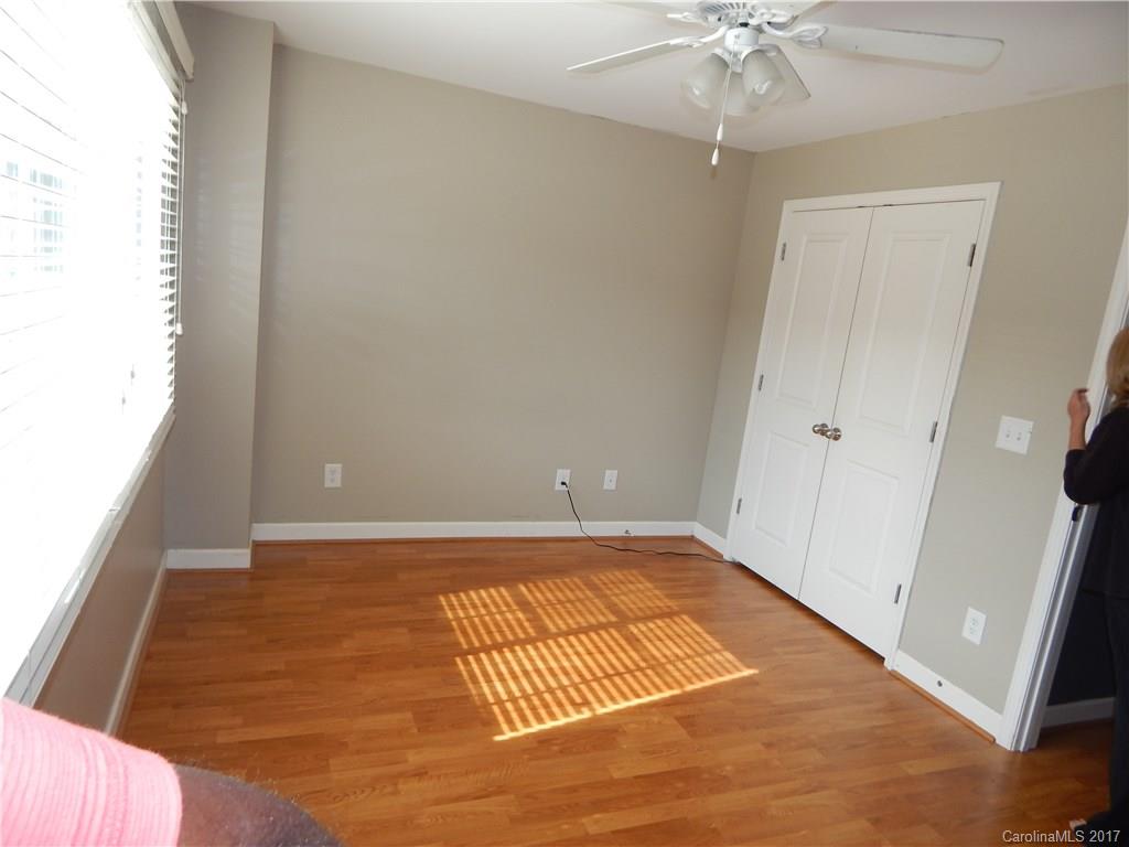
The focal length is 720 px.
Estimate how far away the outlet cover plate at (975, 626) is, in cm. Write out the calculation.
Edges: (977, 610), (970, 642)
True span ~ 13.3 cm
Span in the image = sqrt((977 - 970)**2 + (642 - 610)**2) = 33 px
Depth = focal length * true span / span in the image = 720 * 13.3 / 33 = 290.2 cm
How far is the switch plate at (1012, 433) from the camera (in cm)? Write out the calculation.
Edges: (1017, 417), (1010, 452)
True span ~ 13.6 cm
Span in the image = sqrt((1017 - 1010)**2 + (452 - 417)**2) = 36 px
Depth = focal length * true span / span in the image = 720 * 13.6 / 36 = 272.0 cm
